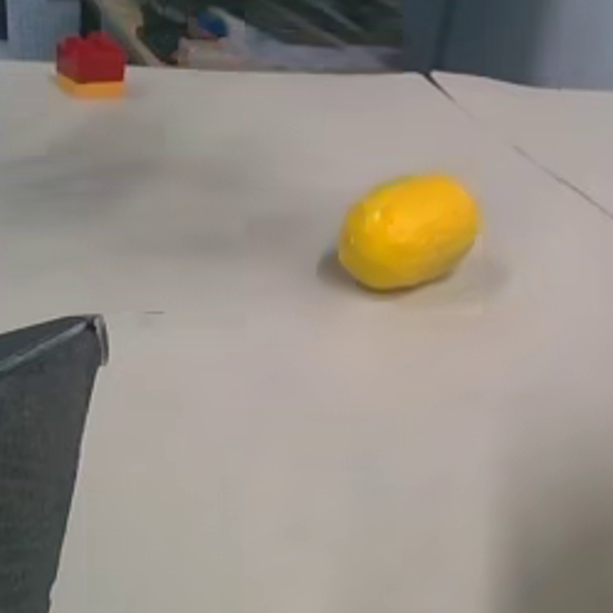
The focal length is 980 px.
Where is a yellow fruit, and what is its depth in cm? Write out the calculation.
Pixel: (411, 231)
Edge pixels: (340, 255), (476, 210)
Span in the image = √((476 − 340)² + (255 − 210)²) = 143 px
Real span ≈ 6.1 cm
Distance from the camera = focal length × real span ÷ span in the image = 980 × 6.1 ÷ 143 = 41.8 cm
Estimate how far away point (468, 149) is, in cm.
59.9
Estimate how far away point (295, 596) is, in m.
0.255
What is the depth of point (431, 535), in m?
0.282
